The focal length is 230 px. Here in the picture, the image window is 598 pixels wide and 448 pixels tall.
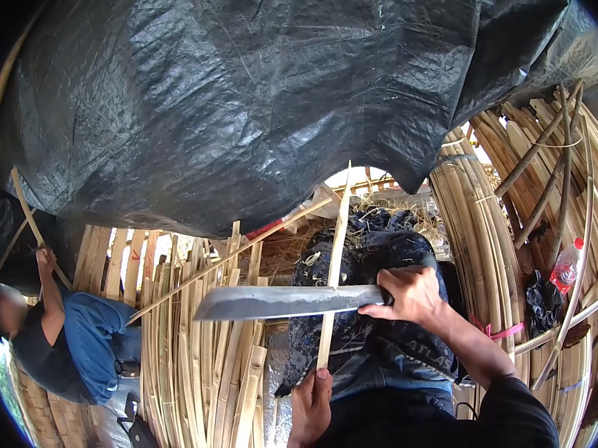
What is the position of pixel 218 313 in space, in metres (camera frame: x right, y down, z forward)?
(-0.101, 0.110, 0.258)

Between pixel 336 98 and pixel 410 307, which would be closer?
pixel 410 307

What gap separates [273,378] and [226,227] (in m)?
0.51

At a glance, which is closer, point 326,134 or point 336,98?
point 336,98

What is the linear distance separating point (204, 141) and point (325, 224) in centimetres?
82.8

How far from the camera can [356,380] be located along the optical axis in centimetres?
38.2

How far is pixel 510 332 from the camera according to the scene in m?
0.32

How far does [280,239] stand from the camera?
47.46 inches

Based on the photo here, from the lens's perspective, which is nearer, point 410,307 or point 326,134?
point 410,307

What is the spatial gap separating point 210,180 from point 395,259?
519 millimetres

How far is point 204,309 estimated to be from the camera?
0.846ft

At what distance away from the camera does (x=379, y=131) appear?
0.64m

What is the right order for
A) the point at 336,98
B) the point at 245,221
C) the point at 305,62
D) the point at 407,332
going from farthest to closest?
the point at 245,221
the point at 336,98
the point at 407,332
the point at 305,62

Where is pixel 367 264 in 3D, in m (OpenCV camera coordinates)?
(0.192, 0.114, 0.620)

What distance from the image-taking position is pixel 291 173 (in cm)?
63.9

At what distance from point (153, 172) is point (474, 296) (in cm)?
83.9

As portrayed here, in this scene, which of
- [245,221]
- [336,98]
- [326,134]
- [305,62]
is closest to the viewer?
[305,62]

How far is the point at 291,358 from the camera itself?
0.49m

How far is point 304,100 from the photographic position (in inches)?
17.77

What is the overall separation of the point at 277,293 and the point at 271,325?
0.40 m

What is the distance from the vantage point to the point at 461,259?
1.579 ft

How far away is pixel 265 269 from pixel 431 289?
962 mm

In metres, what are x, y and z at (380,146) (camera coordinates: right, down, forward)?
(0.265, -0.258, 0.694)
